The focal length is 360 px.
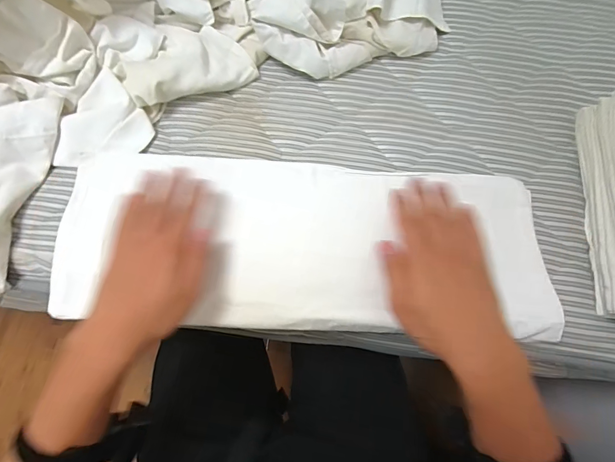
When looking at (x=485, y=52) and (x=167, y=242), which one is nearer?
(x=167, y=242)

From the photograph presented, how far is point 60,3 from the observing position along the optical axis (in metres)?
0.447

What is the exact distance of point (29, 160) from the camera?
17.25 inches

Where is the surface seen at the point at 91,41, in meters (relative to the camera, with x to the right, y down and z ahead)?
(-0.285, -0.250, 0.478)

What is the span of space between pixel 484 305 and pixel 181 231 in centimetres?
29.3

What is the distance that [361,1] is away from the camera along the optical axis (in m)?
0.508

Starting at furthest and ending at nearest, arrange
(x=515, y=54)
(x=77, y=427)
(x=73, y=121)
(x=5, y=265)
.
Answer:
(x=515, y=54) → (x=73, y=121) → (x=5, y=265) → (x=77, y=427)

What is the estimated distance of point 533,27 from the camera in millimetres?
562

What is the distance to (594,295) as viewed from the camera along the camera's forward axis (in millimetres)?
425

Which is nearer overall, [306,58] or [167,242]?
[167,242]

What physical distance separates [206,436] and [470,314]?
43.2cm

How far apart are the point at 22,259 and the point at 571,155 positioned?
2.349ft

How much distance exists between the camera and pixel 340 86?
0.522 meters

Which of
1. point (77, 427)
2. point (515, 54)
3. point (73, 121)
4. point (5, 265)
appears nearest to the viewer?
point (77, 427)

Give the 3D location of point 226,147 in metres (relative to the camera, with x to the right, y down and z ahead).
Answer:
(-0.105, -0.108, 0.468)

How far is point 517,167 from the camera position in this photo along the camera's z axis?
0.488 metres

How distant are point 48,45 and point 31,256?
25.8cm

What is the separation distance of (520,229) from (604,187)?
116 mm

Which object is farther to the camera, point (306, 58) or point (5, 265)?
point (306, 58)

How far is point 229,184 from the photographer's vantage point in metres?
0.416

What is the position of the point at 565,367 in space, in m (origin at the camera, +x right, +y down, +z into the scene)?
(0.349, 0.185, 0.486)

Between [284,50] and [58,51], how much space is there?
0.283 metres

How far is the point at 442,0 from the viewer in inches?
22.76
